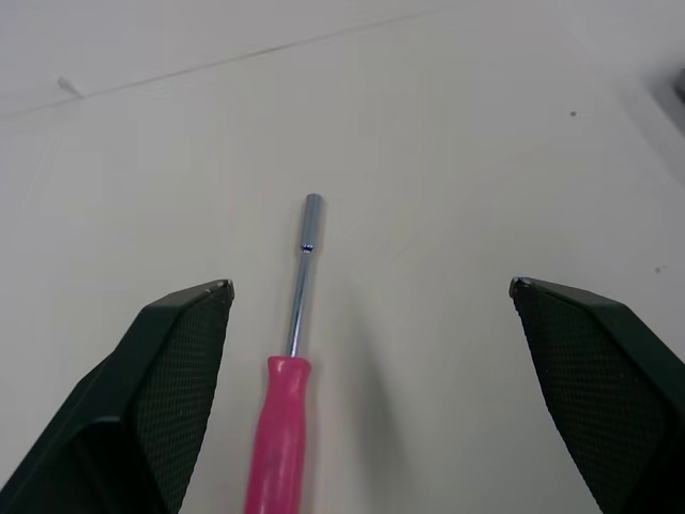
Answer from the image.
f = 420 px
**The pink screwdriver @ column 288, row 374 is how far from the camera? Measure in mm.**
170

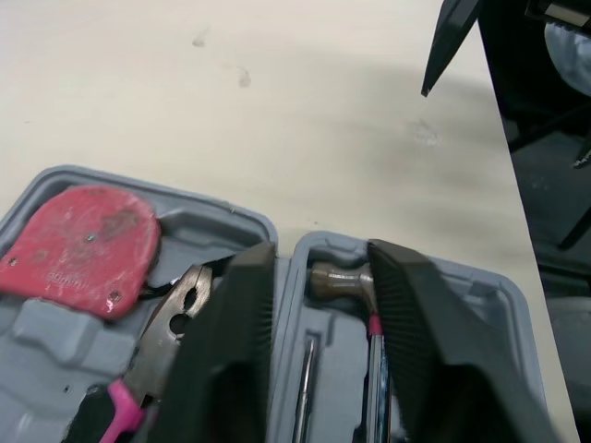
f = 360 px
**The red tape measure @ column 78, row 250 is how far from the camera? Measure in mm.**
168

